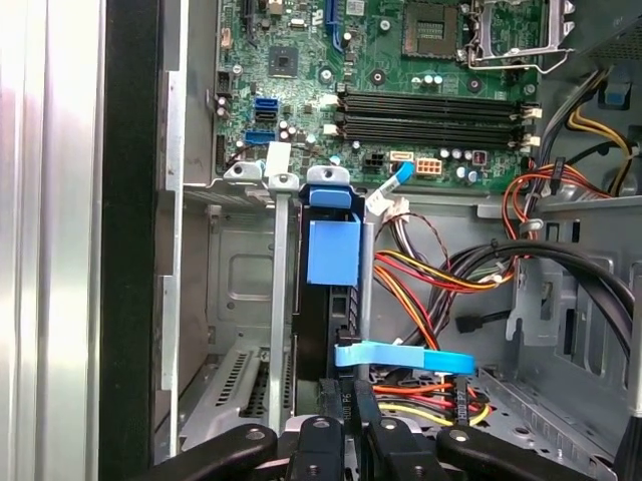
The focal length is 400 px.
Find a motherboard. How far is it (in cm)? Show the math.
Location: (364, 82)
Edges: (216, 83), (535, 98)
Apparent size = √((535 − 216)² + (98 − 83)²) = 319 px
Real size ≈ 24.1 cm
Depth = focal length × real size / apparent size = 400 × 24.1 / 319 = 30.2 cm
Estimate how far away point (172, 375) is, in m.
0.151
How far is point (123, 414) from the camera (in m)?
0.144
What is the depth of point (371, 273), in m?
0.173
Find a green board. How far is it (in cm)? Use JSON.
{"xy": [375, 49], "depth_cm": 29.6}
